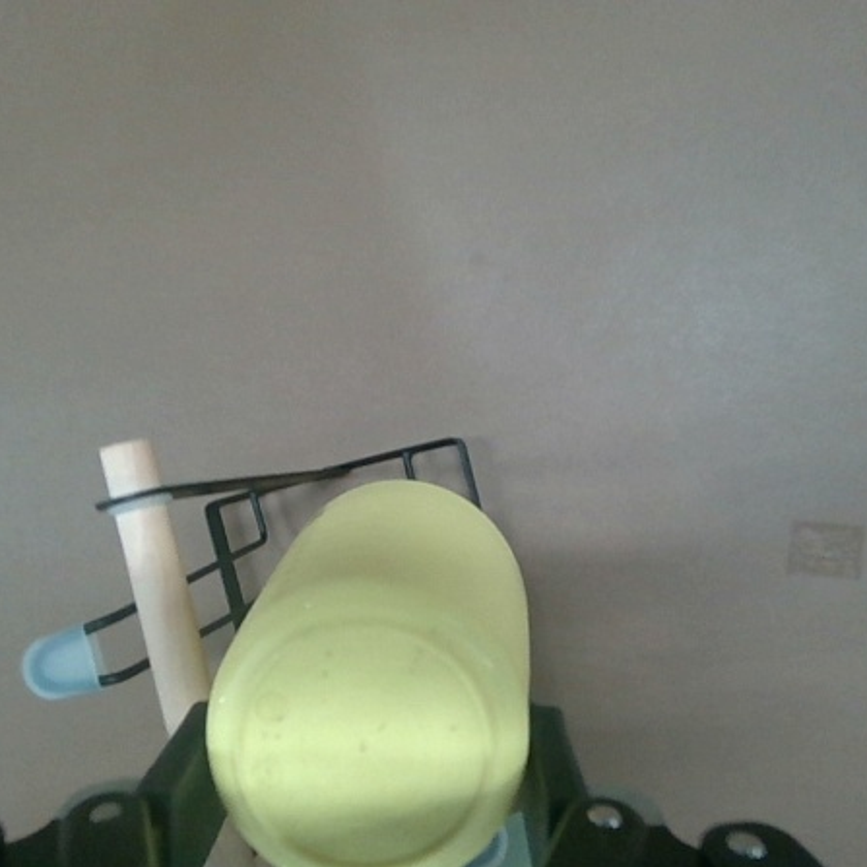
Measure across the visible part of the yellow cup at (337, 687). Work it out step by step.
True size ≈ 5.5 cm
Endpoints: (213, 684), (529, 692)
Size in pixels = √((529 - 213)² + (692 - 684)²) = 316 px
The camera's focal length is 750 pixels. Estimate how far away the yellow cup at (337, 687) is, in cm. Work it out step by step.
Distance = focal length · true size / size in pixels = 750 · 5.5 / 316 = 13.1 cm
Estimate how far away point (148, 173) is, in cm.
37.8
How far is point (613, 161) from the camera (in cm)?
33.4
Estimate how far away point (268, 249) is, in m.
0.37
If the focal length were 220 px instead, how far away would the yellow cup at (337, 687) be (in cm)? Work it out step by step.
Distance = focal length · true size / size in pixels = 220 · 5.5 / 316 = 3.8 cm
